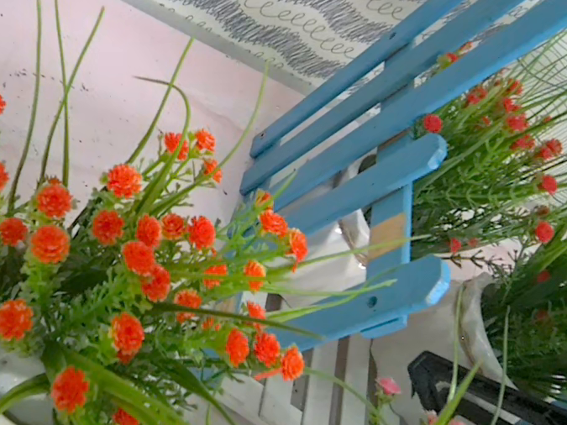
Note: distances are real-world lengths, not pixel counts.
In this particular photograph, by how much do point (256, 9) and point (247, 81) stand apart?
64 millimetres

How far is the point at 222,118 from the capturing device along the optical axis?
452mm

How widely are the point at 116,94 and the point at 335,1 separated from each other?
0.735 feet

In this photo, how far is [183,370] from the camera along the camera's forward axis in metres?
0.176

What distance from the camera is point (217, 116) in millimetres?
449

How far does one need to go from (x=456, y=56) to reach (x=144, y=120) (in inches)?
7.96

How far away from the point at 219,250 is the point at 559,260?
25.9 centimetres

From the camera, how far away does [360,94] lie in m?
0.366

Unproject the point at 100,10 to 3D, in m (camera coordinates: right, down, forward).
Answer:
(-0.140, -0.144, 0.404)

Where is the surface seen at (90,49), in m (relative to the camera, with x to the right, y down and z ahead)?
(-0.139, -0.110, 0.382)

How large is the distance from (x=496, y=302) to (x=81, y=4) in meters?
0.336

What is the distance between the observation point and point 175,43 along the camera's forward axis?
447 millimetres

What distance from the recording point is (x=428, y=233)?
34.6cm

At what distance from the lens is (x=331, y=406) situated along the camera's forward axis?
38.5 cm

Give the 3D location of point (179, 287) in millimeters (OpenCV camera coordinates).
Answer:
(-32, 21, 168)

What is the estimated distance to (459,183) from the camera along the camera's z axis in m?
0.321

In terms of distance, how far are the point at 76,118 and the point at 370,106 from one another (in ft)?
0.609

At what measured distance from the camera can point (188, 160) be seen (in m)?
0.193
